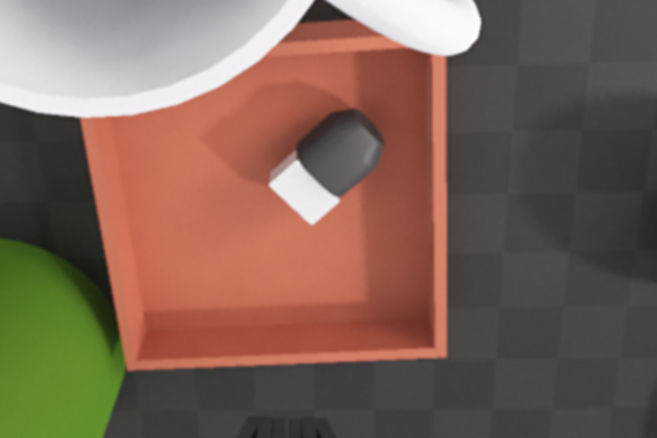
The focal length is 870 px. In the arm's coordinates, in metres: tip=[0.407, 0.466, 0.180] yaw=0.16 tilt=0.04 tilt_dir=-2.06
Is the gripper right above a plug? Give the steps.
Plug: at (328, 162)
Spot straight below the gripper: (305, 122)
Error right in the picture: about 0.007 m
Error up in the picture: about -0.004 m
Picture right, in the arm's axes = (cos(yaw), sin(yaw)) = (cos(0.16), sin(0.16)) = (0.987, 0.159)
Picture up, in the arm's axes = (-sin(yaw), cos(yaw)) = (-0.159, 0.987)
Move = error right * picture right + error up * picture up = 0.007 * (0.987, 0.159) + (-0.004) * (-0.159, 0.987) = (0.008, -0.003) m
Target = tip + move = (0.407, 0.466) + (0.008, -0.003) = (0.415, 0.463) m
Length of the move = sqrt(0.008^2 + (-0.003)^2) = 0.009 m
Lined up (within 0.02 m)? 0.009 < 0.02, so yes
